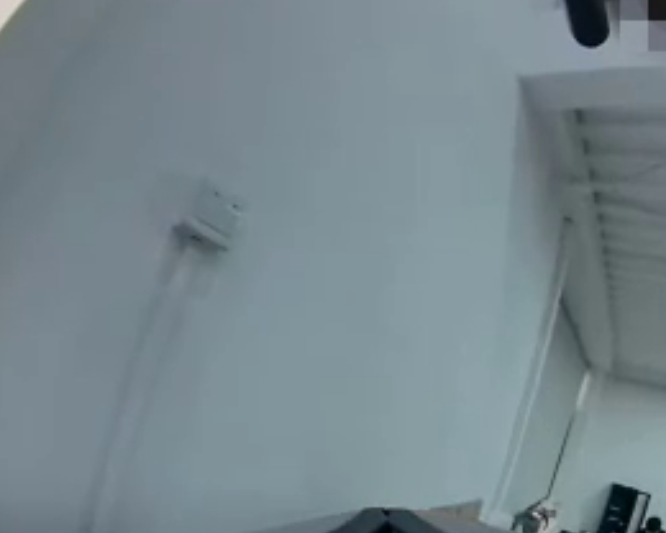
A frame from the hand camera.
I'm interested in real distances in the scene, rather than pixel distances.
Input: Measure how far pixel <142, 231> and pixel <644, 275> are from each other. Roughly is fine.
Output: 129 in
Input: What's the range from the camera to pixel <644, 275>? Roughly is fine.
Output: 96 in
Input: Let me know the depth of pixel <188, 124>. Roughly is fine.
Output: 22 in
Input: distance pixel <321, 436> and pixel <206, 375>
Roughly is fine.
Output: 13 in
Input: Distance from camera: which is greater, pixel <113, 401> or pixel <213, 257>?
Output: pixel <213, 257>
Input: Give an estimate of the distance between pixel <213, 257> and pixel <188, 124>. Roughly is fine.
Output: 8 in
